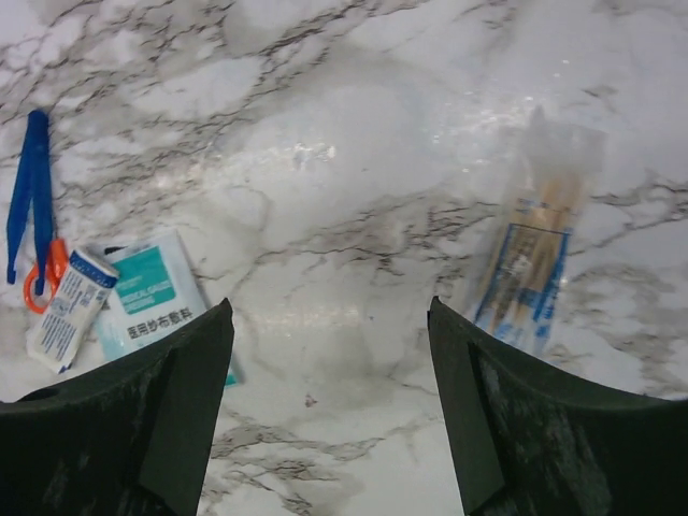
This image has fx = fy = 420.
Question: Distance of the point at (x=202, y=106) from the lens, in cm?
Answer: 22.5 centimetres from the camera.

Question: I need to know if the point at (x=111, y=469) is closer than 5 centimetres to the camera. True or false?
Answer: False

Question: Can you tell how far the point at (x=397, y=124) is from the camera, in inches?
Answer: Estimated at 8.3 inches.

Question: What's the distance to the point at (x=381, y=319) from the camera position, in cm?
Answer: I'd estimate 23.3 centimetres.

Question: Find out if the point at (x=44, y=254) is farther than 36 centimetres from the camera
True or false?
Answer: False

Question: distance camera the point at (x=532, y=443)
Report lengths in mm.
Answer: That's 68 millimetres.

